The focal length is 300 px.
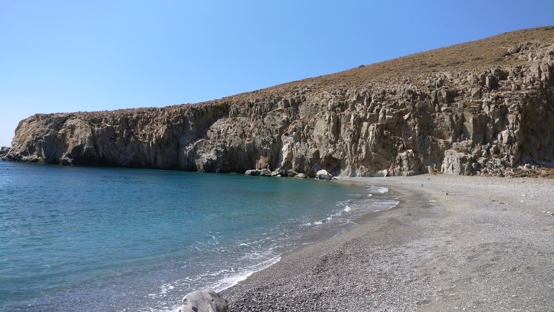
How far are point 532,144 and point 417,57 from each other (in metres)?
35.9

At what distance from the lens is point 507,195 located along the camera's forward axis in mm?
21062

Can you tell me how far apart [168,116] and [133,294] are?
198ft

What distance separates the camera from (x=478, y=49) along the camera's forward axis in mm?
60781

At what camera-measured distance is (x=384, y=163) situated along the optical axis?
44.2m

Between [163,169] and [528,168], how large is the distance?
6090cm

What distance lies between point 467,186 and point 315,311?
28.7 meters

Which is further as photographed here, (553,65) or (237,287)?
(553,65)

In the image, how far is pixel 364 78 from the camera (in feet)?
200

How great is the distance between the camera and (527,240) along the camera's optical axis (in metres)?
8.80

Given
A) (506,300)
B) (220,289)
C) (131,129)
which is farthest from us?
(131,129)

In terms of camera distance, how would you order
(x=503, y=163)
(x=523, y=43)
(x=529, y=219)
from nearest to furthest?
(x=529, y=219), (x=503, y=163), (x=523, y=43)

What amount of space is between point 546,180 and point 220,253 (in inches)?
1293

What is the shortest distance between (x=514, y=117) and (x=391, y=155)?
1589 centimetres

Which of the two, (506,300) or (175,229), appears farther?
(175,229)

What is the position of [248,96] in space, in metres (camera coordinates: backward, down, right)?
(-67.75, -13.52, -6.50)

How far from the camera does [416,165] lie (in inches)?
1673

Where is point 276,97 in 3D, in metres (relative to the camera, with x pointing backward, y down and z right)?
(-59.44, -11.72, -0.17)

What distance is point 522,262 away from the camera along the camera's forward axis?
22.5ft

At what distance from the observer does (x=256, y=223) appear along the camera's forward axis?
14.9 m

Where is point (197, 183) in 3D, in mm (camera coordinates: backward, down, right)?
(-35594, 3334, -9506)

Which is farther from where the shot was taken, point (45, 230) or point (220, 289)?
point (45, 230)

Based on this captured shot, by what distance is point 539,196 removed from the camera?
1911cm
